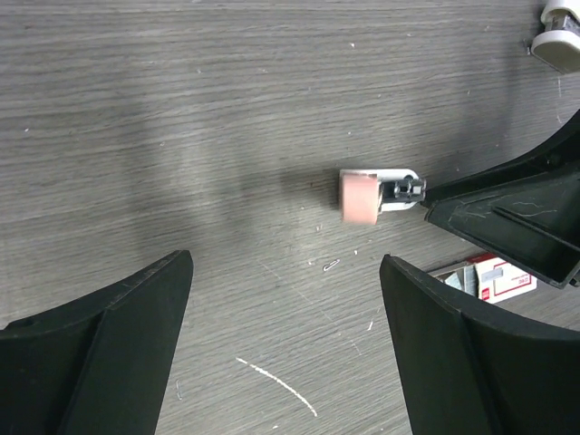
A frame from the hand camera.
**Question:** If you stretched a string from the spot at pixel x=352, y=184 straight to the spot at pixel x=31, y=234, how long would it be? A rough figure will do.
**Answer:** Looks like 0.15m.

**Question:** What's the camera depth reading for the spot at pixel x=91, y=359? A rough figure will do.
**Answer:** It's about 0.07m away.

**Question:** For this image, is the spot at pixel x=76, y=328 less than 0.04m away from the camera? Yes or no?
**Answer:** No

**Question:** Need depth of the spot at pixel x=468, y=389 from the camera. A rough figure will do.
**Answer:** Depth: 0.08m.

**Question:** whats closer to the camera the spot at pixel x=31, y=234 or the spot at pixel x=112, y=401
**Answer:** The nearer one is the spot at pixel x=112, y=401.

**Question:** Report the depth value at the spot at pixel x=352, y=184. A rough figure will do.
**Answer:** Roughly 0.16m from the viewpoint.

**Question:** Depth to the spot at pixel x=115, y=182, please. A rough figure will do.
**Answer:** I'd estimate 0.18m.

**Question:** what is distance between the spot at pixel x=468, y=389 and the spot at pixel x=91, y=359
A rough figure will do.
**Answer:** About 0.08m, straight-line.

